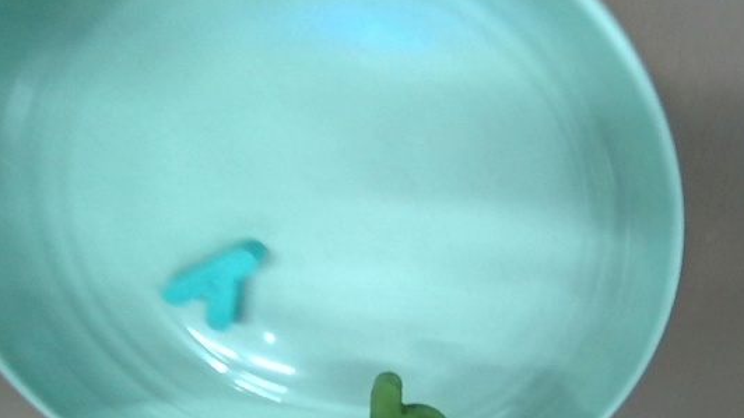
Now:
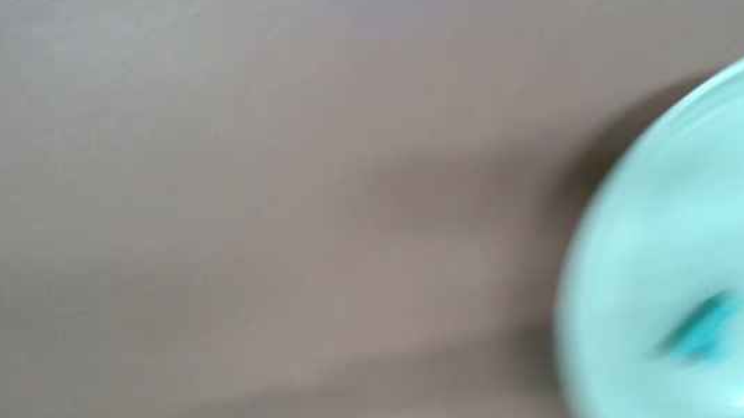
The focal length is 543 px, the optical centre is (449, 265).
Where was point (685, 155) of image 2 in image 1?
[192, 12]
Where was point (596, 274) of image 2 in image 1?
[26, 140]
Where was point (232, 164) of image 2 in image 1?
out of view
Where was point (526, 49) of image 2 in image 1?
out of view
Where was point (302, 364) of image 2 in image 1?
out of view
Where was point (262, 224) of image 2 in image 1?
out of view
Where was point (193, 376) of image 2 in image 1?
out of view
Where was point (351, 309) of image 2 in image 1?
out of view
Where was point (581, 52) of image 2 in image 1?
out of view
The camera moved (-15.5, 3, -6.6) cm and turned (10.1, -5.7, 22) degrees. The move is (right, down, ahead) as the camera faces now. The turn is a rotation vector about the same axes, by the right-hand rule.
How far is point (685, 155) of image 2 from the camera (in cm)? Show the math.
Match in image 1: (192, 12)
Lens distortion: small
Without the rotation = (192, 12) rotated by (-10.1, 5.7, -22) degrees = (213, 219)
Shift in x = 213 - 685 = -472 px
Pixels from centre = 213 - 449 = -236 px
Depth = (focal length * move right - pixels from centre * move ahead) / shift = (543 * (-15.5) - (-236) * (-6.6)) / (-472) = (-8416.5 - 1557.6) / (-472) = -9974.1 / (-472) = 21.1 cm
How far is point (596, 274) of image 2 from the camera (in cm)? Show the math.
Match in image 1: (26, 140)
Lens distortion: small
Without the rotation = (26, 140) rotated by (-10.1, 5.7, -22) degrees = (108, 386)
Shift in x = 108 - 596 = -488 px
Pixels from centre = 108 - 449 = -341 px
Depth = (focal length * move right - pixels from centre * move ahead) / shift = (543 * (-15.5) - (-341) * (-6.6)) / (-488) = (-8416.5 - 2250.6) / (-488) = -10667.1 / (-488) = 21.9 cm
